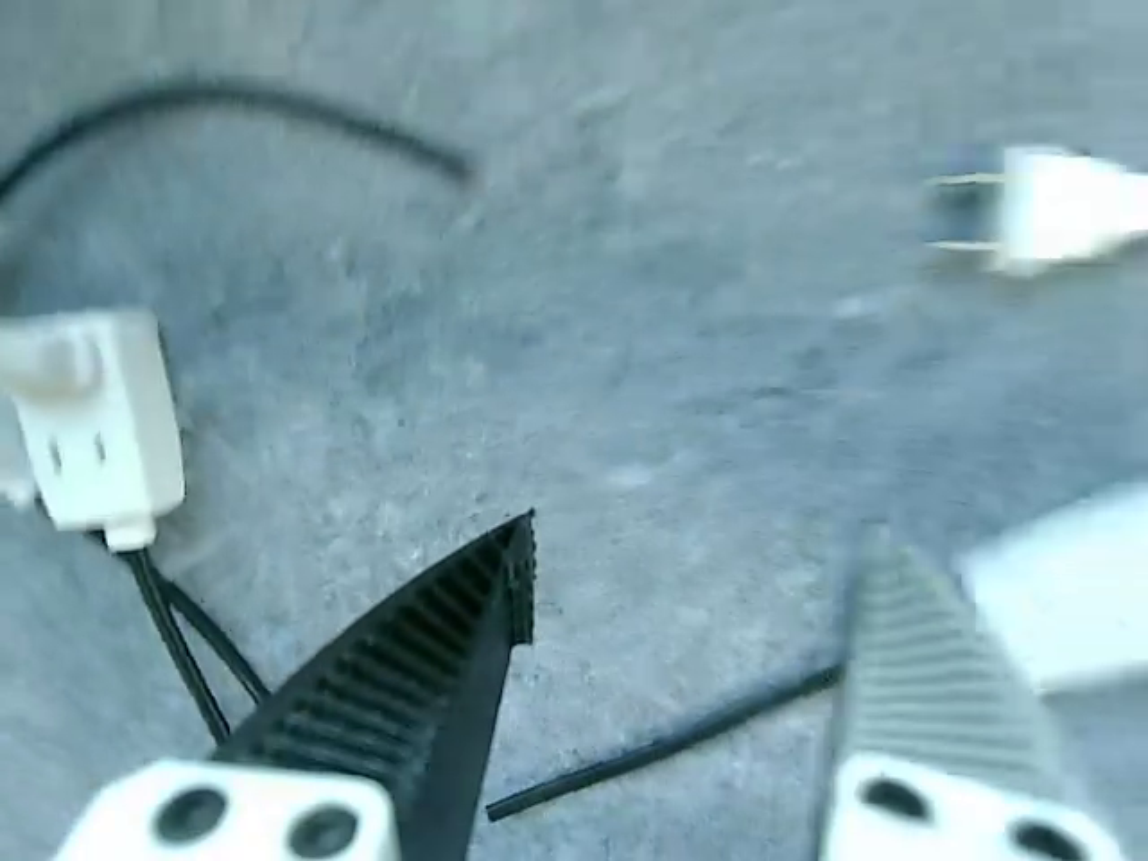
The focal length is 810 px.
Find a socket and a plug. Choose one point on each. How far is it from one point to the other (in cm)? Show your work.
Socket: at (97, 422), depth ≈ 18.8 cm
Plug: at (1050, 208), depth ≈ 15.8 cm
Gap in the image plane ≈ 20.6 cm
Depth gap = 18.8 − 15.8 = 3.0 cm
Distance = √(gap in the image plane² + depth gap²) = √(20.6² + 3.0²) = 20.8 cm
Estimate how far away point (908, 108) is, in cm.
16.3
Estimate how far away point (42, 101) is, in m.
0.194
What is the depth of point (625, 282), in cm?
18.3
